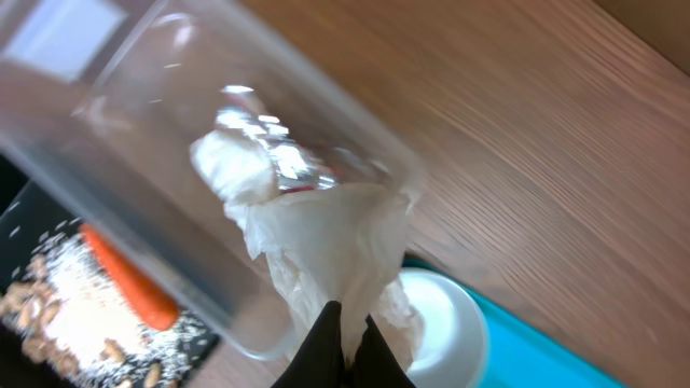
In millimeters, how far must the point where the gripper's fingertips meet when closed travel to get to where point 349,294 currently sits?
9

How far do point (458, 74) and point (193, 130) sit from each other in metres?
0.264

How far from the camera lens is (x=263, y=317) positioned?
34.6 cm

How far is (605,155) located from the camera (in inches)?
12.84

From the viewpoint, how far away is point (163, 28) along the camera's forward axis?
1.136 ft

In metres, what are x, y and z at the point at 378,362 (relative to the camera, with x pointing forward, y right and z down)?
(0.062, 0.006, 0.030)

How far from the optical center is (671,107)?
1.058 feet

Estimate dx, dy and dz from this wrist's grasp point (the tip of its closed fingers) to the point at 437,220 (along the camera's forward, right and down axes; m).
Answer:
(0.240, 0.087, -0.009)

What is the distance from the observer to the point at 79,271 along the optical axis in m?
0.349

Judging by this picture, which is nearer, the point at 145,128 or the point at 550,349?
the point at 550,349

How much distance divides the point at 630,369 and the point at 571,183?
182 mm

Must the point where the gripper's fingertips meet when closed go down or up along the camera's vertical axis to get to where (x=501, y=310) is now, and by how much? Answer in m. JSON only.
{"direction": "down", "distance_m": 0.076}

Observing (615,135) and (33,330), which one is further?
(33,330)

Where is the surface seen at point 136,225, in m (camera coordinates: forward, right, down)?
(0.351, -0.212, 0.031)

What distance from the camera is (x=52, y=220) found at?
1.148 feet

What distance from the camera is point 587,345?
328 millimetres

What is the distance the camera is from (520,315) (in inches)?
13.03

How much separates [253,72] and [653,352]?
18.26 inches

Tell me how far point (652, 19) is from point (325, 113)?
1.007ft

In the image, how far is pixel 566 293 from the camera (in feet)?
1.079

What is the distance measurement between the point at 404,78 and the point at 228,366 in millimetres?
334

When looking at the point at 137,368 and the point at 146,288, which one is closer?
the point at 146,288

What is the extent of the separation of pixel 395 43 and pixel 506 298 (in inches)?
10.44

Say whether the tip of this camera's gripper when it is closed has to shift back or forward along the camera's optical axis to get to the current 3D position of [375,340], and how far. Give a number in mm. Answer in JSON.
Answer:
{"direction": "back", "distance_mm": 25}

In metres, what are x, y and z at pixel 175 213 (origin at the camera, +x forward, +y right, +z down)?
(0.349, -0.172, 0.019)
